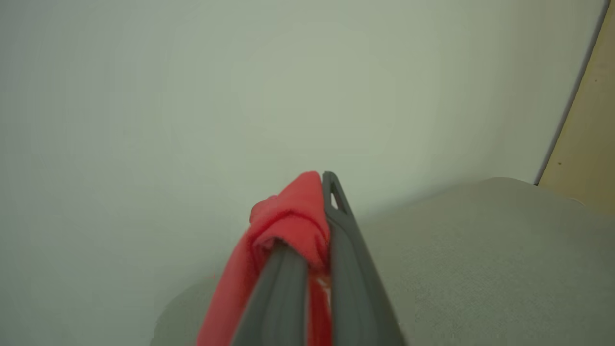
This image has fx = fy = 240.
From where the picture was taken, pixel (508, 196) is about 51.8 centimeters away.
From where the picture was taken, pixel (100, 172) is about 35.0 centimeters away.
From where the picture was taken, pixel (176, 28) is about 30.1 centimeters away.
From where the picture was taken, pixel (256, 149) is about 42.9 centimeters away.
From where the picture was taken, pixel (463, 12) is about 44.9 centimeters away.
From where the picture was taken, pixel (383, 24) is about 40.2 centimeters away.
